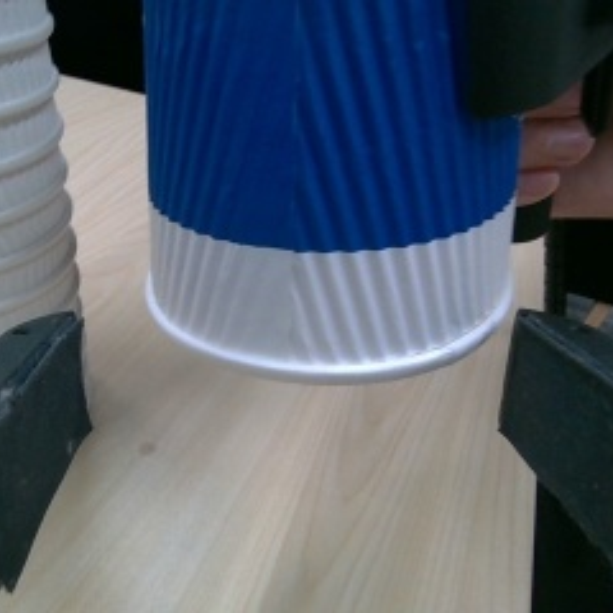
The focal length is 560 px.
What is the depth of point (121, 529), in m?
0.200
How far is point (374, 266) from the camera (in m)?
0.091
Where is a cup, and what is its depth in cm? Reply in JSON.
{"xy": [333, 172], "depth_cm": 8.4}
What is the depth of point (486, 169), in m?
0.092
